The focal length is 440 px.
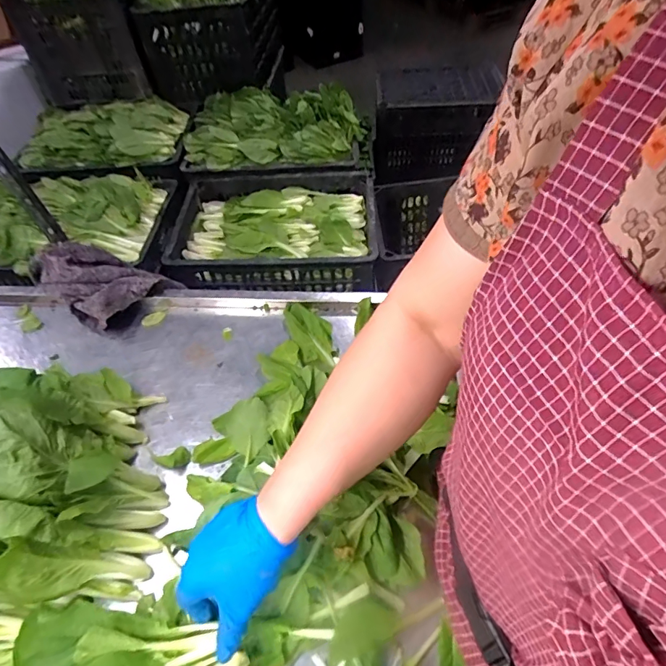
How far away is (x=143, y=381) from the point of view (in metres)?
0.617

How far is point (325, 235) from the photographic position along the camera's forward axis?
3.317 ft

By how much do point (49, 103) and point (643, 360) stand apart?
4.886 feet

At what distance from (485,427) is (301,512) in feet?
0.660

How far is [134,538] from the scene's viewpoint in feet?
1.530

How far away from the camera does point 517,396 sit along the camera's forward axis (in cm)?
20.2

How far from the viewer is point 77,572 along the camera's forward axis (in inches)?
16.58

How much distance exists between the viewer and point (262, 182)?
1.089 m

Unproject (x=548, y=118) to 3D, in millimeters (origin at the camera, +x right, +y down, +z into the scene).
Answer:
(90, -90, 185)

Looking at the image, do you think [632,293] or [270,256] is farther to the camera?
[270,256]

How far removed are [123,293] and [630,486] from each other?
65.5 cm

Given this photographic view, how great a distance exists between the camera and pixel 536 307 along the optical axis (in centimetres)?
19.2

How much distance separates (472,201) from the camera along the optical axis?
0.900 ft

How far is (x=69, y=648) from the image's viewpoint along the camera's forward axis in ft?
1.326

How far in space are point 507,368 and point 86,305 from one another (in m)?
0.610

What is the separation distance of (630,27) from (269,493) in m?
0.366

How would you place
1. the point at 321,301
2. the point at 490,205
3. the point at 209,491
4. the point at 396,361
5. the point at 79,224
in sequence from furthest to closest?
1. the point at 79,224
2. the point at 321,301
3. the point at 209,491
4. the point at 396,361
5. the point at 490,205

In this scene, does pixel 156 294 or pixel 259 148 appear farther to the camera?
pixel 259 148

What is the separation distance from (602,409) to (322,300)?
0.534 m

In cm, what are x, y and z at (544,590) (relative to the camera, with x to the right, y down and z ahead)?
(10.3, 12.5, 21.5)

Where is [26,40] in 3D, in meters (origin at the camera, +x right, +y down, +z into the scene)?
(-0.735, -0.700, 1.058)

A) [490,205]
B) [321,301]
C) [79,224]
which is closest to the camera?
[490,205]

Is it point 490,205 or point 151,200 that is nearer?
point 490,205
